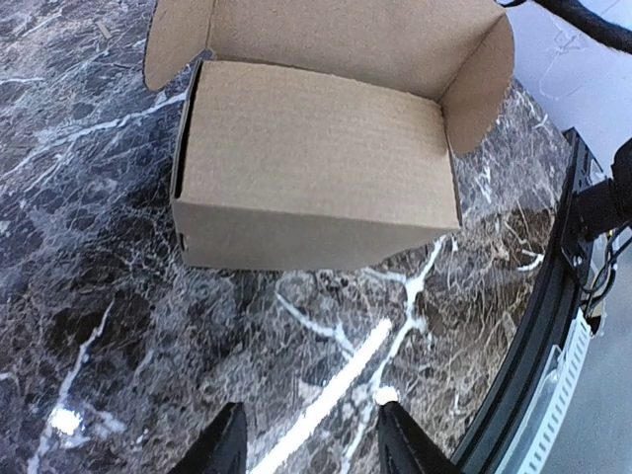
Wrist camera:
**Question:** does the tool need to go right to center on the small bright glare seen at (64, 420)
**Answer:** no

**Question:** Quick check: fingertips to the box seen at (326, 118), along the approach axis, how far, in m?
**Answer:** about 0.065 m

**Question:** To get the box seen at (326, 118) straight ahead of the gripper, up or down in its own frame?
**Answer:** up

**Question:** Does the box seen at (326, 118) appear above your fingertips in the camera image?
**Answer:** yes

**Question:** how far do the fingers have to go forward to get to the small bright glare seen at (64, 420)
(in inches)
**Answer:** about 0.8 in

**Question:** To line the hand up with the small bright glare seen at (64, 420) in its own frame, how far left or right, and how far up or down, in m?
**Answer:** 0.139 m left, 0.062 m down

